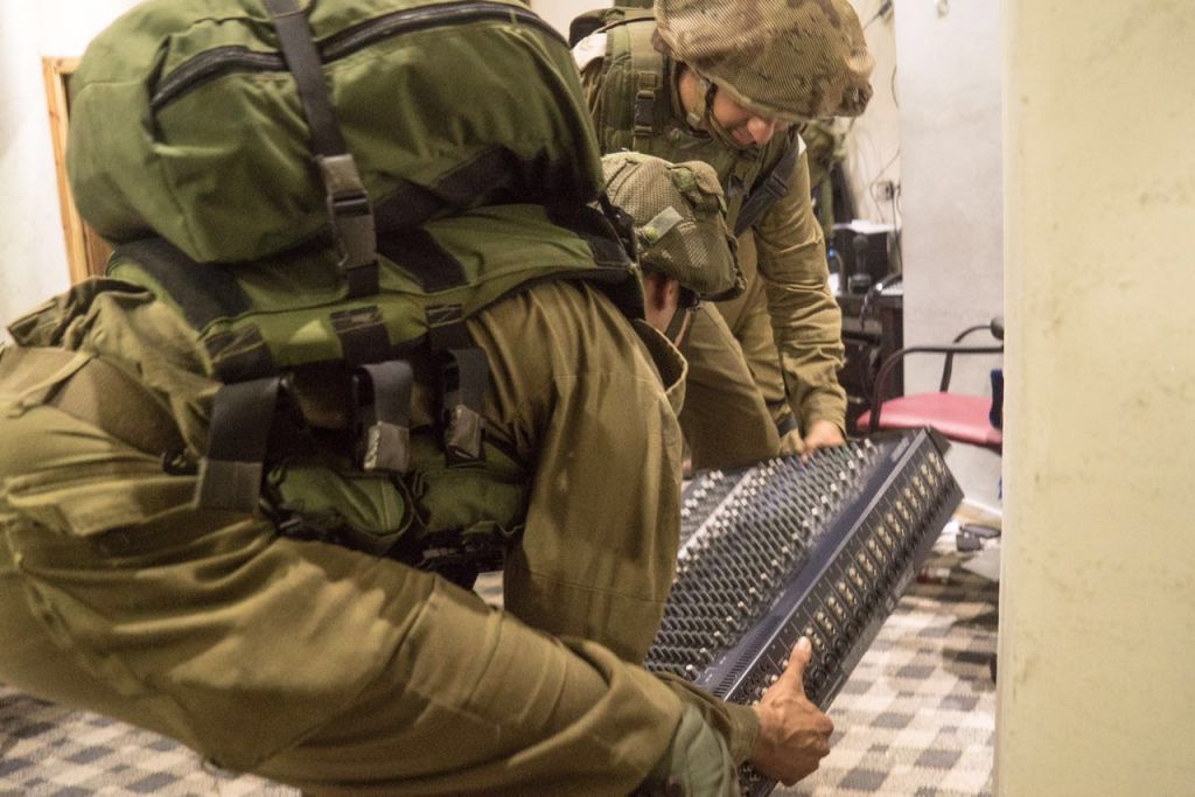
Q: What's the z-distance of the vest pouch located at (340, 504) from the camera in feet?
A: 7
Q: How far back from the lens is the olive green uniform sleeve located at (586, 468) in feet?
A: 7
Q: depth from camera for the red chair cushion located at (941, 417)
In feet, please.
A: 15
Q: Tell me the distance between the red chair cushion located at (941, 417) and point (134, 641). In feet, please.
A: 10
Q: Point (274, 654) and the helmet with camouflage cover located at (678, 221): distance in feet?
A: 3
